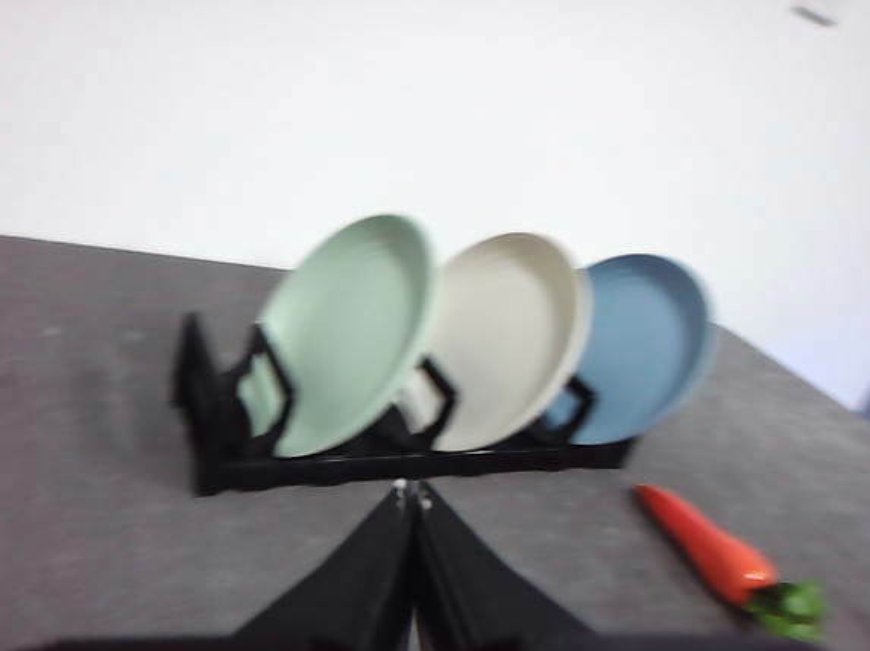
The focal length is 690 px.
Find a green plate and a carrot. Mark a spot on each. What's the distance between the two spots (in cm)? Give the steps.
Green plate: at (345, 322), depth ≈ 54.3 cm
Carrot: at (732, 568), depth ≈ 52.0 cm
Gap in the image plane ≈ 34.7 cm
Depth gap = 54.3 - 52.0 = 2.3 cm
Total distance = √(gap in the image plane² + depth gap²) = √(34.7² + 2.3²) = 34.8 cm
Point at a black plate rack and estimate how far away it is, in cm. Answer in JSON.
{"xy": [234, 459], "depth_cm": 47.1}
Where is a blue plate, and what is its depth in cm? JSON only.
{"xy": [649, 349], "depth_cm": 64.2}
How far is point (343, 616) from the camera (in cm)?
8.3
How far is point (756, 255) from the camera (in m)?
1.15
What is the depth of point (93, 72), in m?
0.66
